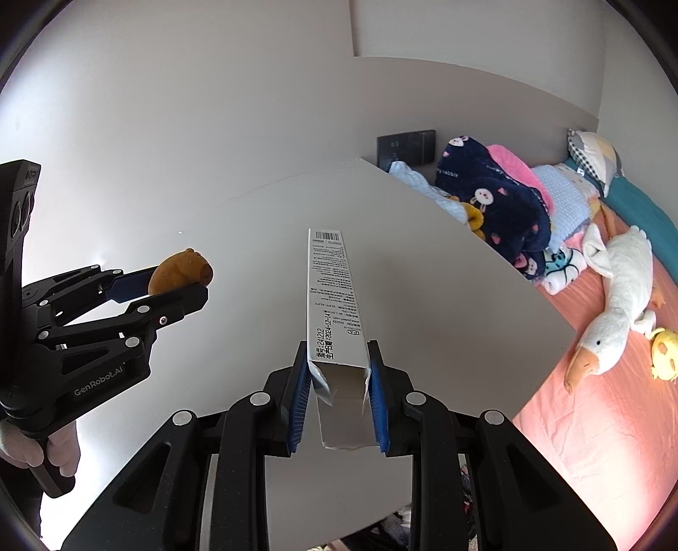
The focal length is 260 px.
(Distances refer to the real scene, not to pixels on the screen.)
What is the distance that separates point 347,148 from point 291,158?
11.7 centimetres

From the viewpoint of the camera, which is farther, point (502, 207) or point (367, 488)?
point (502, 207)

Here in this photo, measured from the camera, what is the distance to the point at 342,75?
0.350 metres

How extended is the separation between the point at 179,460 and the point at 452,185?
1.964 feet

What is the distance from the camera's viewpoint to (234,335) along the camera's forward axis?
247 mm

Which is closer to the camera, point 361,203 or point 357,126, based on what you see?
point 361,203

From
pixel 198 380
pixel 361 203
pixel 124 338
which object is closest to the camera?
pixel 124 338

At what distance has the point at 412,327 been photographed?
0.238m

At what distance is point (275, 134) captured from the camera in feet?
1.263

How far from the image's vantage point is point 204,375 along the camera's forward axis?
219 millimetres

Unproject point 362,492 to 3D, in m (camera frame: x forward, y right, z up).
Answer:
(0.150, 0.018, -0.156)

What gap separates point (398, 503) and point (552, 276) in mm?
668

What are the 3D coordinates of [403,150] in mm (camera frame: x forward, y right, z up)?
(517, 145, 302)

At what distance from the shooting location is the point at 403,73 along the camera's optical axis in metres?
0.385

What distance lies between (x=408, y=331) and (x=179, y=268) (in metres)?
0.198

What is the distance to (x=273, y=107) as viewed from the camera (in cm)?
34.8

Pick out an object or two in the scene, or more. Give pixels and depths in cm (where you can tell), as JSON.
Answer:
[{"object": "long white carton", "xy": [333, 297], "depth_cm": 13.6}, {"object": "dark blue blanket", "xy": [492, 199], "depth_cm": 42.0}, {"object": "white goose plush", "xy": [610, 314]}, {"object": "pink sheet", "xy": [593, 424]}]

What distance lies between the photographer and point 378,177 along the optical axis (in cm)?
42.7
